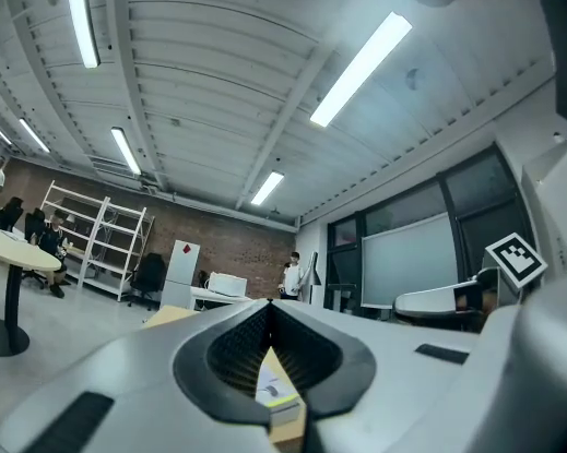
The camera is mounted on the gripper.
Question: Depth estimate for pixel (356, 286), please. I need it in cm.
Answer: 288.0

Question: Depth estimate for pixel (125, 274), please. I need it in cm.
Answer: 233.7

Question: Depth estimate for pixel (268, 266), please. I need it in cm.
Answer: 441.4

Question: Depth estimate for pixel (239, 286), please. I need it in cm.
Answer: 214.1

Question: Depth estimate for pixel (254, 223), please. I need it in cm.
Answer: 455.2

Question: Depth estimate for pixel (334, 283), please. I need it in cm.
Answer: 357.0

